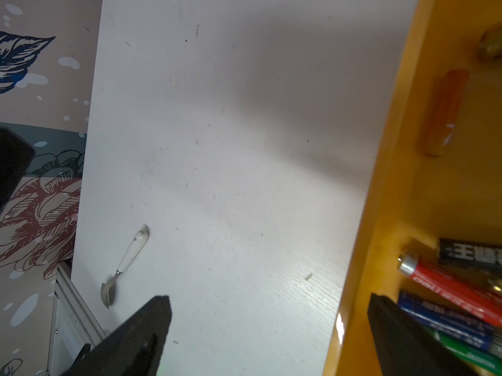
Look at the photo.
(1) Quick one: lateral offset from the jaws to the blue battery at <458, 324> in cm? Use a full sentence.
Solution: The left-right offset of the blue battery at <458, 324> with respect to the end effector is 10.3 cm to the right.
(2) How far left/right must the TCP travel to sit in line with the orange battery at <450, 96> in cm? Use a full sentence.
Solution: The horizontal offset in the image from the tool tip to the orange battery at <450, 96> is 10.0 cm to the right.
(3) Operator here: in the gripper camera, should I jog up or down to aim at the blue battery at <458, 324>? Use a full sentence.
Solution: For pointing at the blue battery at <458, 324>, the required shift in the wrist image is down.
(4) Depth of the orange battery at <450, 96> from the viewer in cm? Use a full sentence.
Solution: Measured from the camera, the orange battery at <450, 96> is 11.6 cm away.
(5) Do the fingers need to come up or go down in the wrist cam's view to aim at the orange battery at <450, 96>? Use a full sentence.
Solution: To aim directly at the orange battery at <450, 96>, the end effector must shift, in its own camera frame, up.
